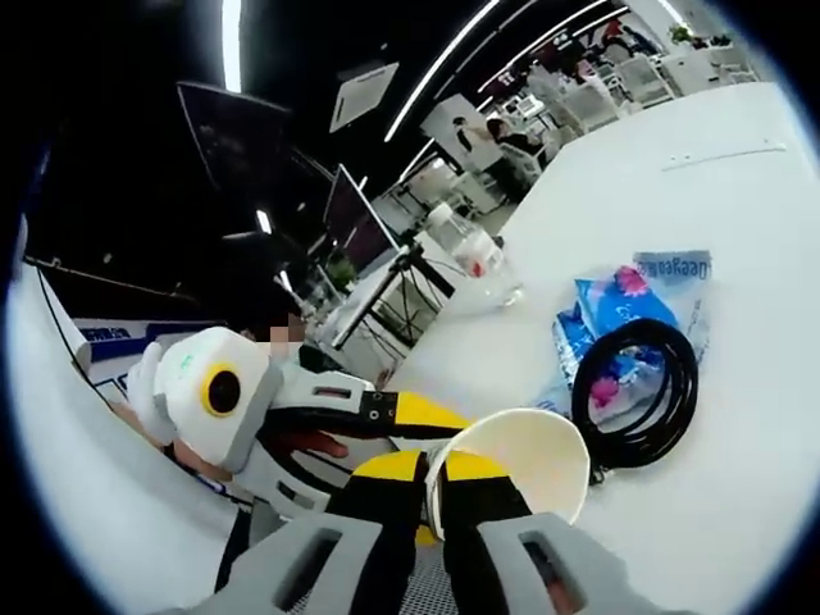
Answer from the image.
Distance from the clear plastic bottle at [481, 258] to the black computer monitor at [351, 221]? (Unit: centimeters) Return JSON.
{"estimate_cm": 41.3}
